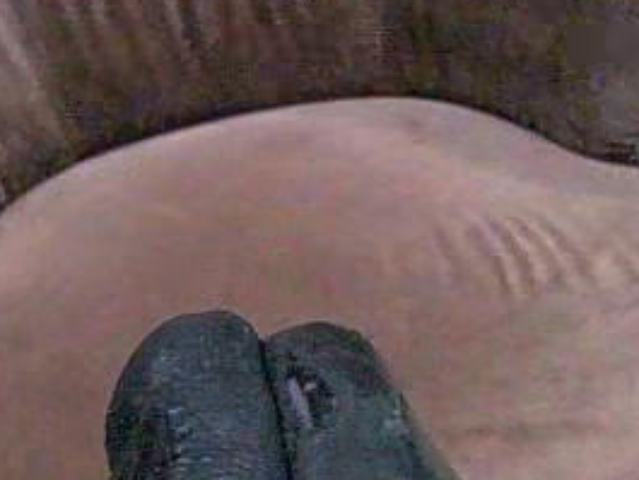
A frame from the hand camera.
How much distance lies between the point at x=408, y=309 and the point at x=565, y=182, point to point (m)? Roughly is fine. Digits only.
0.19

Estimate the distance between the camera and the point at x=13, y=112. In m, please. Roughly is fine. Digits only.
0.87

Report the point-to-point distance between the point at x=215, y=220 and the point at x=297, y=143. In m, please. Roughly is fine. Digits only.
0.13

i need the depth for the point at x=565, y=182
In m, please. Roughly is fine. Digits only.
0.77

